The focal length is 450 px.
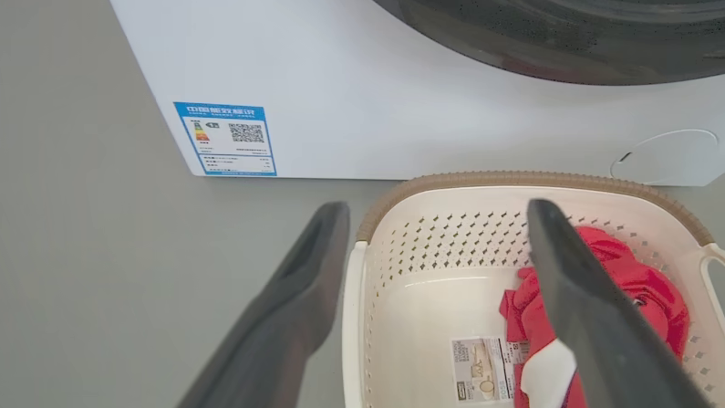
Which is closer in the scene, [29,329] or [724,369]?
[724,369]

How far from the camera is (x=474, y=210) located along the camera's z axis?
39.7 centimetres

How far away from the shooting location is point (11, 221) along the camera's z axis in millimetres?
502

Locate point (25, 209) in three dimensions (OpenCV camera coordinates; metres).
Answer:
(-0.335, 0.004, 0.508)

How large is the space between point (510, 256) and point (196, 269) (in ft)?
1.02

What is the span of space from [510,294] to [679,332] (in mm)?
157

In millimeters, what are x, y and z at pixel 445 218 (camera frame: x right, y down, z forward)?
(74, 13, 402)

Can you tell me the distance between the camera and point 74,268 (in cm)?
47.7

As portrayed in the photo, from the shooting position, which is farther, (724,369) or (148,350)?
(148,350)

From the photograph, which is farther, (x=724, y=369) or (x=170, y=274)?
(x=170, y=274)

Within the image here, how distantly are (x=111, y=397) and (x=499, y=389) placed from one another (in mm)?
328

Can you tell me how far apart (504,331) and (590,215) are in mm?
142

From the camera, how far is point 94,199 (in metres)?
0.52

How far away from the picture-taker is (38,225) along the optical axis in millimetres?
501

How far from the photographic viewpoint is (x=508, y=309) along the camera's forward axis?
436mm

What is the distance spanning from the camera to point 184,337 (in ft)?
1.44

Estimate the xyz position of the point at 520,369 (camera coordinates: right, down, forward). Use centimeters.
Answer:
(14.7, 15.6, 41.3)

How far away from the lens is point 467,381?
409 millimetres

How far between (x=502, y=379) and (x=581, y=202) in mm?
179

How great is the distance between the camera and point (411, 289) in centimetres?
45.0

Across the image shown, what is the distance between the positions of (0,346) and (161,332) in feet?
0.42
